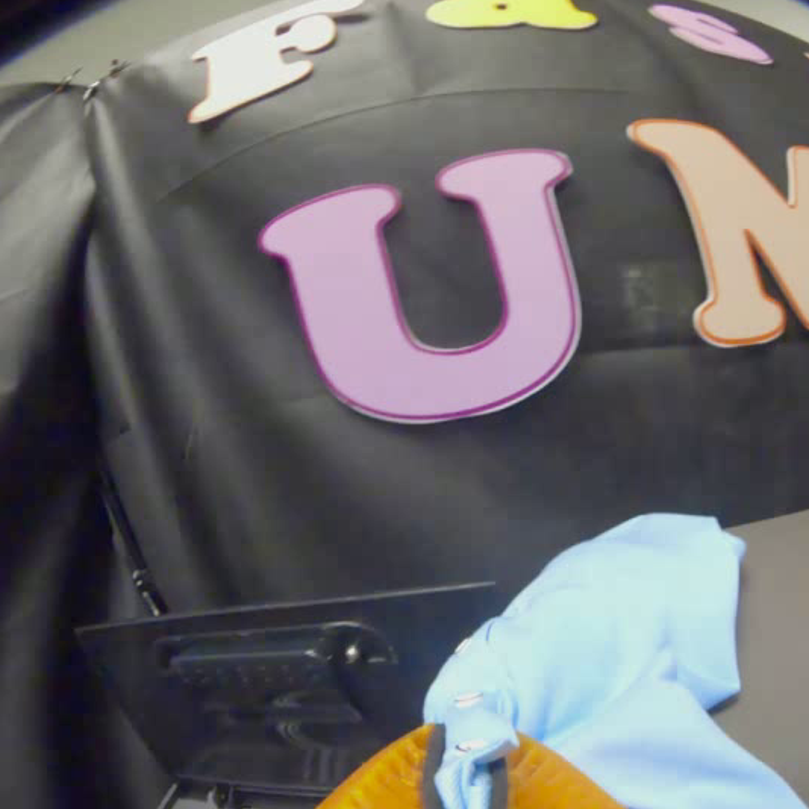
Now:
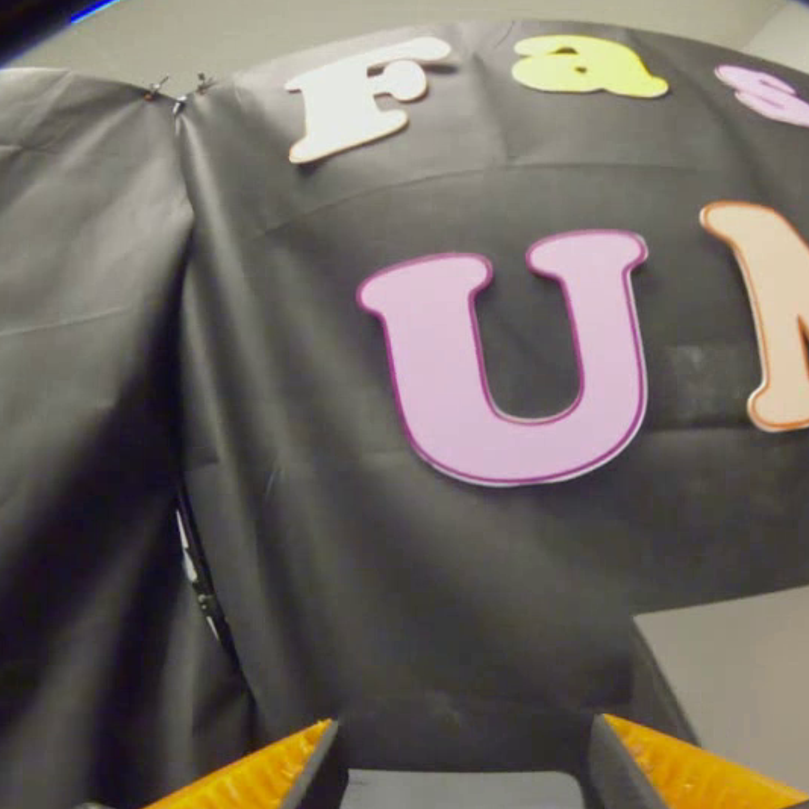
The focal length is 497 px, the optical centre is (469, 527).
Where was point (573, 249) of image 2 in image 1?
[488, 169]
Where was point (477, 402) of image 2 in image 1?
[394, 334]
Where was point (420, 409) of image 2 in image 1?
[332, 348]
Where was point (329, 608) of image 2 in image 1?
[264, 570]
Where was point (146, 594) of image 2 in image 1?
[75, 579]
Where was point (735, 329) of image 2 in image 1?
[675, 244]
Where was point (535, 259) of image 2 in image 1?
[447, 183]
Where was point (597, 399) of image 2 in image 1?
[524, 321]
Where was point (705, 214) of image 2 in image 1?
[634, 129]
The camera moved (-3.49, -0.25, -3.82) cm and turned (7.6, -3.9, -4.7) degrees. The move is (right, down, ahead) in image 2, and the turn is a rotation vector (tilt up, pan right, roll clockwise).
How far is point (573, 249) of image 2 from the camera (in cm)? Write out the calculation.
Same point in image 1: (488, 169)
Lens distortion: too large to triangulate
Depth by eye ~ 43.2 cm
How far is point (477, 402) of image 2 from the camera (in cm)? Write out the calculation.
Same point in image 1: (394, 334)
Lens distortion: too large to triangulate
Depth by eye ~ 50.0 cm
